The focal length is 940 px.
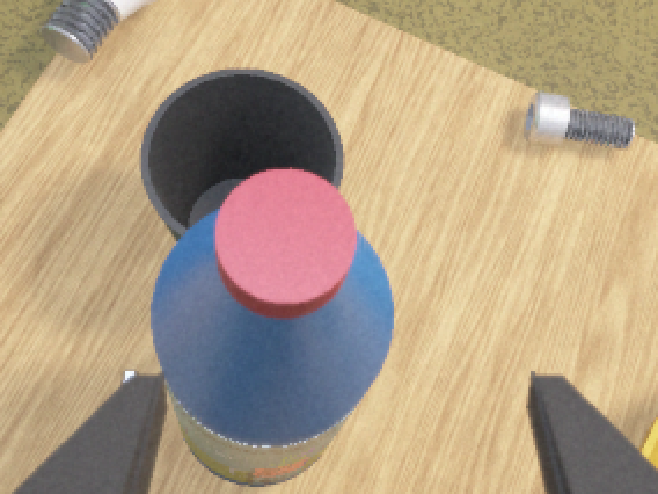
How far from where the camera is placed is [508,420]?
40.1cm

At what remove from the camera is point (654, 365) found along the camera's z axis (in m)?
0.415

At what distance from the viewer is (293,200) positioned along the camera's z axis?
203 millimetres

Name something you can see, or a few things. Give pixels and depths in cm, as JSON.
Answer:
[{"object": "cup", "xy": [232, 140], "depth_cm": 39.1}, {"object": "bottle", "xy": [269, 360], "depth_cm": 22.7}]

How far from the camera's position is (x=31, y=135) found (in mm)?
421
